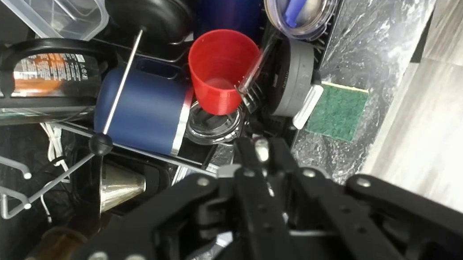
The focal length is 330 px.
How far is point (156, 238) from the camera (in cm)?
9.3
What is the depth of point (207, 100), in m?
0.366
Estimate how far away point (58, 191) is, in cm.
72.3
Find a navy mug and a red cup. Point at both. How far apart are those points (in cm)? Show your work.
Navy mug: pixel (147, 127), depth ≈ 37.0 cm
Red cup: pixel (224, 51), depth ≈ 38.7 cm
Gap in the image plane ≈ 12.6 cm
Depth gap = 38.7 - 37.0 = 1.7 cm
Straight-line distance = √(gap in the image plane² + depth gap²) = √(12.6² + 1.7²) = 12.7 cm
